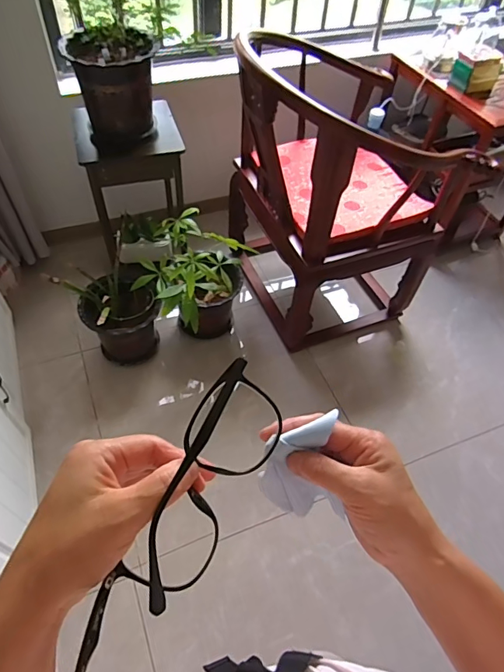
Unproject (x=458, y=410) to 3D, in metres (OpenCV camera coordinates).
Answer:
(0.735, 0.265, 1.607)

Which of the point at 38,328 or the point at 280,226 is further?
the point at 38,328

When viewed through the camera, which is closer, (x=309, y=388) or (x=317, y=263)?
(x=317, y=263)

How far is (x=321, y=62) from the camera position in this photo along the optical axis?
4.934 ft

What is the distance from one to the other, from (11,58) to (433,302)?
169.6cm

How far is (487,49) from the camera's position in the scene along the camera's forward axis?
1.713m

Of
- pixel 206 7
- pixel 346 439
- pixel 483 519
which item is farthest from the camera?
pixel 206 7

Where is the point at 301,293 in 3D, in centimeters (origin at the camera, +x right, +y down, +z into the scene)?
(16.3, -14.0, 148.0)

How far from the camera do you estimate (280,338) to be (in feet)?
5.680

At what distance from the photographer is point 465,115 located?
1.605 m

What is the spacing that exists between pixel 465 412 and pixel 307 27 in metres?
1.559

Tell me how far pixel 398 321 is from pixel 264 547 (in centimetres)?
102.3

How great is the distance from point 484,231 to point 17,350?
2.097 meters

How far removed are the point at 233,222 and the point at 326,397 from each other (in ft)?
2.637

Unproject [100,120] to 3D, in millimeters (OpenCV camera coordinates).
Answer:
(-436, -620, 1299)

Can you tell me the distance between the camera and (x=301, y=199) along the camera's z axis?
1462mm

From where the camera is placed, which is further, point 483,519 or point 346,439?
point 483,519

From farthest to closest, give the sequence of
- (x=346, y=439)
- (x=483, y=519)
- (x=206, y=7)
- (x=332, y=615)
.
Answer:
1. (x=206, y=7)
2. (x=483, y=519)
3. (x=332, y=615)
4. (x=346, y=439)

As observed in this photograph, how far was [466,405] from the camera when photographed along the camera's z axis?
5.308 feet

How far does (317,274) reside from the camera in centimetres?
139.0

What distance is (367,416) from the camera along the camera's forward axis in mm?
1599

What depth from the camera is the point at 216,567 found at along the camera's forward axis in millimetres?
1250

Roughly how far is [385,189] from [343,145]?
0.539m
